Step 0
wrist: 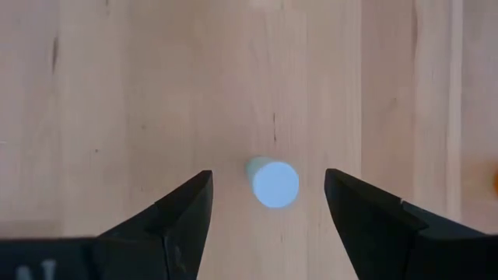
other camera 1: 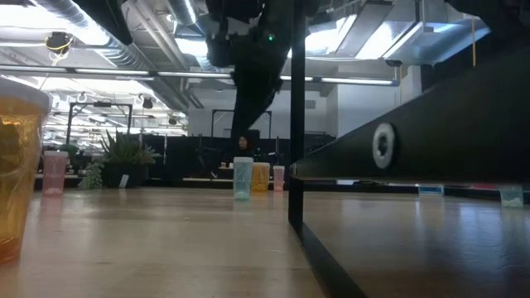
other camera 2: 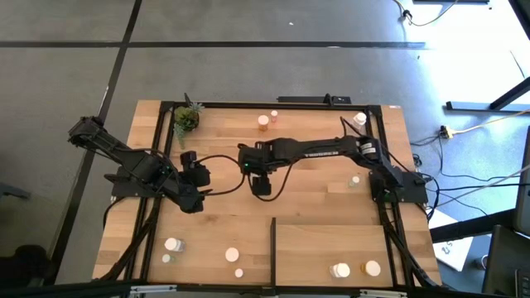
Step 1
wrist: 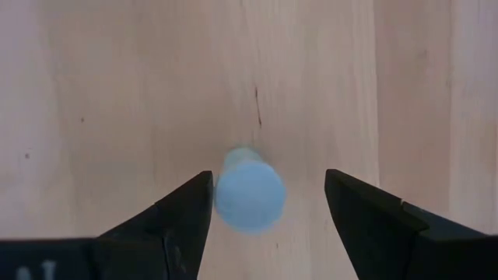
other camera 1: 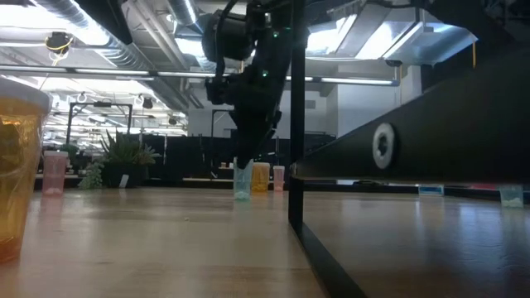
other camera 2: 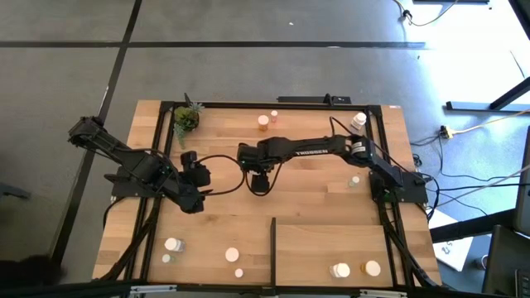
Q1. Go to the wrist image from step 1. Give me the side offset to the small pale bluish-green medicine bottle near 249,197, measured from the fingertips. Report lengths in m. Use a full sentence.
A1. Lining my fingers up with the small pale bluish-green medicine bottle near 249,197 takes a sideways move of 0.011 metres left.

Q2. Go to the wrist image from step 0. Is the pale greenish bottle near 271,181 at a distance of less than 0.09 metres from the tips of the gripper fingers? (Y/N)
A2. Y.

